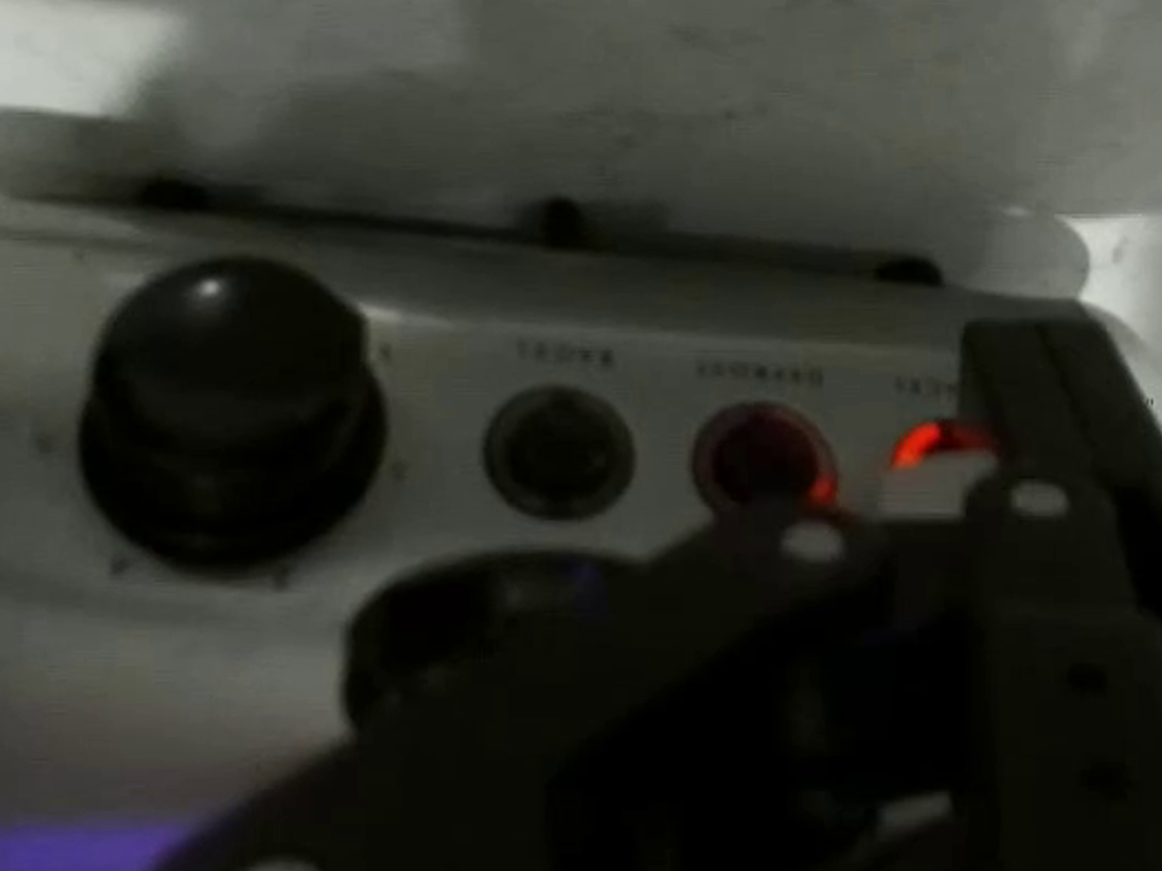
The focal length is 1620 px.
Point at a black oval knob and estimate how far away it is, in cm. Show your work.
Location: (234, 415)
Edge pixels: (232, 259), (232, 565)
Span in pixels = 565 - 259 = 306 px
True span ≈ 3.0 cm
Depth = focal length * true span / span in pixels = 1620 * 3.0 / 306 = 15.9 cm
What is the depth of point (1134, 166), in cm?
21.9
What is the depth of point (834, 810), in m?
0.123
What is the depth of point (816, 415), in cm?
18.5
